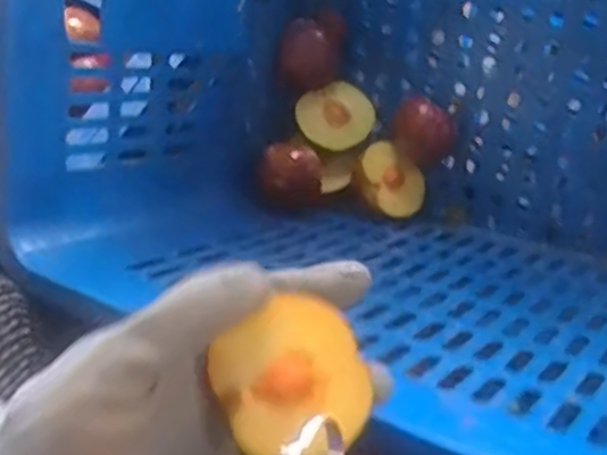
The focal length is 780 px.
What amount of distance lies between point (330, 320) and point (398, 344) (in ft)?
0.382

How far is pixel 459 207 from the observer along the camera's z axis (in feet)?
1.995

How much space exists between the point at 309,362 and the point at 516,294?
0.234 meters

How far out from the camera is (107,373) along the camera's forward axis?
0.256 meters

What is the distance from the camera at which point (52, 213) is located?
18.24 inches

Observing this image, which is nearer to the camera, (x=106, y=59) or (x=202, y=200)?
(x=106, y=59)

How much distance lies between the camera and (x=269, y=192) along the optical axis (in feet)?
1.921

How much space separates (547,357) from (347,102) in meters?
0.292

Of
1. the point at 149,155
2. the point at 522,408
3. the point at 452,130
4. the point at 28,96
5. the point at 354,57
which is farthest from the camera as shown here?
the point at 354,57

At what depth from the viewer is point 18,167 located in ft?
1.468

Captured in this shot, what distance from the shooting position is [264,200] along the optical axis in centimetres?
59.2

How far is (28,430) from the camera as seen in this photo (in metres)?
0.253

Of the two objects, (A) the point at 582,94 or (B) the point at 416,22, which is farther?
(B) the point at 416,22

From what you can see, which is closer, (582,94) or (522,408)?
(522,408)

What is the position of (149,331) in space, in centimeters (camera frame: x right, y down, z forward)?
(-5.1, 3.5, 26.1)

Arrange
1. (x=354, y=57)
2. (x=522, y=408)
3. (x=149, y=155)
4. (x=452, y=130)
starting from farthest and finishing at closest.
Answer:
(x=354, y=57)
(x=452, y=130)
(x=149, y=155)
(x=522, y=408)

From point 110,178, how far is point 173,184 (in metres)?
0.054

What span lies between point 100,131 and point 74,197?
0.046m

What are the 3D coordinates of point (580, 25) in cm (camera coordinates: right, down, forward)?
(19.4, -14.1, 54.3)

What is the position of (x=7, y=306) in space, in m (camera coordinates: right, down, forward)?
(-0.154, 0.041, 0.407)

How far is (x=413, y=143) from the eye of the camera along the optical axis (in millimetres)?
606

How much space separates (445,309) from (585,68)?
22.2 cm

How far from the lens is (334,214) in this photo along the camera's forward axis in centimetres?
60.4
